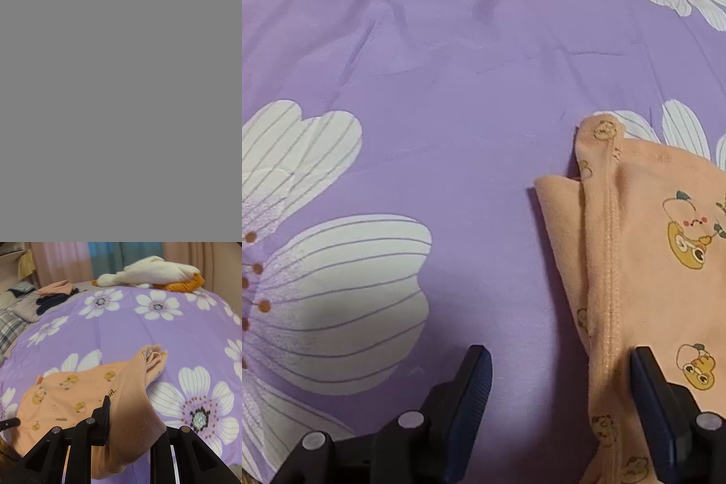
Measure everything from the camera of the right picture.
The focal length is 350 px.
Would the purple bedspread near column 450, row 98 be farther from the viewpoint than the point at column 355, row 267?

yes

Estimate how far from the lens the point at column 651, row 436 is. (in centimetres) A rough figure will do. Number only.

7

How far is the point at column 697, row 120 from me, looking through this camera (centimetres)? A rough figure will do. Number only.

24

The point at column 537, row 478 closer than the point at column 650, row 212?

yes

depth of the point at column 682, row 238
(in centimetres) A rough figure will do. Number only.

15

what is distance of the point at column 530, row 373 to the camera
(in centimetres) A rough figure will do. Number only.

14

